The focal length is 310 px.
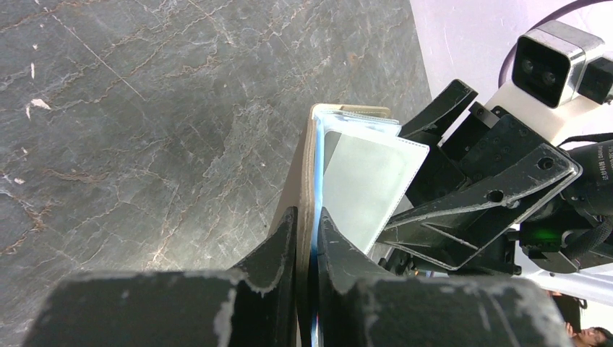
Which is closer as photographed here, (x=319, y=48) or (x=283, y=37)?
(x=283, y=37)

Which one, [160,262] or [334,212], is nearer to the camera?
[334,212]

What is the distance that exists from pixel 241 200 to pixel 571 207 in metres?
0.288

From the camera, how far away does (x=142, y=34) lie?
0.208m

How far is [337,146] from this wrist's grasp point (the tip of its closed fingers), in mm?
37

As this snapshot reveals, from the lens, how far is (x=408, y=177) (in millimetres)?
170

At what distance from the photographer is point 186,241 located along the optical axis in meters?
0.228

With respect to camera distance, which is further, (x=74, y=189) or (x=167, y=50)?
(x=167, y=50)

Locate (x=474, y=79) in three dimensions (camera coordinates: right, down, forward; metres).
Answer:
(0.323, -0.189, 0.615)

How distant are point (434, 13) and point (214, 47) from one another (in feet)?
1.660

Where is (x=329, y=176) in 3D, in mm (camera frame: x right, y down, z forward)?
(10, 1, 167)

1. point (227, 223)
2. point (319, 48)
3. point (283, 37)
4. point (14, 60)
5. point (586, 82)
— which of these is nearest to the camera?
point (14, 60)

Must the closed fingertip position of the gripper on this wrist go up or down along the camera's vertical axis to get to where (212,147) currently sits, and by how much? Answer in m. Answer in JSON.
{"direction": "up", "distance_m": 0.040}

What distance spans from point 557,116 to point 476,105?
5.2cm

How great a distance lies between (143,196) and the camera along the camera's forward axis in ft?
0.675

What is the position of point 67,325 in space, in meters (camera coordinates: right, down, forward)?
(-0.024, 0.015, 0.030)

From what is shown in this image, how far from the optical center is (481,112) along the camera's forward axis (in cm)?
23.7

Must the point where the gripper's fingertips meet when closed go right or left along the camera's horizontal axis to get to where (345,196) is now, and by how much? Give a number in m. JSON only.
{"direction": "right", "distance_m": 0.021}

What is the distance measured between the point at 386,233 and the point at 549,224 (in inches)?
7.59

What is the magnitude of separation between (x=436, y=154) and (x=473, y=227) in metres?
0.062

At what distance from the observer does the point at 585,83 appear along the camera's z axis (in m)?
0.193

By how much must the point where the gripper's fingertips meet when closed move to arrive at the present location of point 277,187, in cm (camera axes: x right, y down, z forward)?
(-3.1, -0.6, 14.9)

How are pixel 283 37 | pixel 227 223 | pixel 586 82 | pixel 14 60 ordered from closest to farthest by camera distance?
pixel 14 60
pixel 586 82
pixel 227 223
pixel 283 37

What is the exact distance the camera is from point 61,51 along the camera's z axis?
174mm

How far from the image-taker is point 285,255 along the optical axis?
3.44 inches

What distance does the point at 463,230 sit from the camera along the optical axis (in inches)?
8.56

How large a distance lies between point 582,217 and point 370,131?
0.772 feet
